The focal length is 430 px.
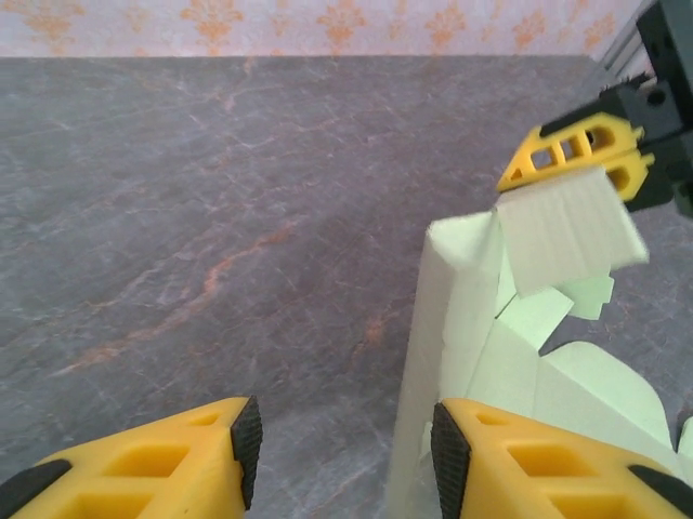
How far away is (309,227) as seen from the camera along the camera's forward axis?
329 millimetres

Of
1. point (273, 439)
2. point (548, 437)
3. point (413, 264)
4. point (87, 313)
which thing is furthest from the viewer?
point (413, 264)

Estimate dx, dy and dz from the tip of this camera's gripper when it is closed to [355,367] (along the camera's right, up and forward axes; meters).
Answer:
(0.008, -0.032, 0.174)

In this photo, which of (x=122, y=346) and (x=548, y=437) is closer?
(x=548, y=437)

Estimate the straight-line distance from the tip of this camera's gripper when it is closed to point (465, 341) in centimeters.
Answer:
4.6

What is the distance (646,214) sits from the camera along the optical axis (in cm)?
43.8

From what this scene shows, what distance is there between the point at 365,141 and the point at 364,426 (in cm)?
26.9

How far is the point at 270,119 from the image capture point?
0.400 metres

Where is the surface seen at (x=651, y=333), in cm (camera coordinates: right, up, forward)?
(24.9, -5.9, 33.9)

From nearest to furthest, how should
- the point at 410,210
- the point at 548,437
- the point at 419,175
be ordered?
the point at 548,437, the point at 410,210, the point at 419,175

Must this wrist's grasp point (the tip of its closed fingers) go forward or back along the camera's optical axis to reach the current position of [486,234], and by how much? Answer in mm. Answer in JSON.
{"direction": "forward", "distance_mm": 43}

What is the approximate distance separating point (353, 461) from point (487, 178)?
0.976ft

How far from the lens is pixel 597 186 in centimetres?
14.1

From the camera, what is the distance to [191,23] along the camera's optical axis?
1.377ft

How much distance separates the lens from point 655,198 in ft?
0.579

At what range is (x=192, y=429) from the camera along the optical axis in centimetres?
7.4

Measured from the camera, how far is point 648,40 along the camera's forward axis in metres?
0.174

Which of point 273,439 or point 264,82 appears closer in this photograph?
point 273,439

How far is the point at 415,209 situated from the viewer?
0.368 metres

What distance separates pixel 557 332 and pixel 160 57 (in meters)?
0.442

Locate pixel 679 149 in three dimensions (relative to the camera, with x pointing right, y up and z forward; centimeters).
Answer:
(13.3, 4.4, 16.6)

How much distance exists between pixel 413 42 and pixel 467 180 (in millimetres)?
235

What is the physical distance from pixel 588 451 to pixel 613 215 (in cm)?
9.3

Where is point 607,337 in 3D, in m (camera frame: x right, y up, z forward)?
(0.206, -0.060, 0.327)

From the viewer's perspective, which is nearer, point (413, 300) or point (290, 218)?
point (413, 300)

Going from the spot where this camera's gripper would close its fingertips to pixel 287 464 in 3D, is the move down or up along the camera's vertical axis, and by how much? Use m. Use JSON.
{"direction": "down", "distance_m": 0.074}

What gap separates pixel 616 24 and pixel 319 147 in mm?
571
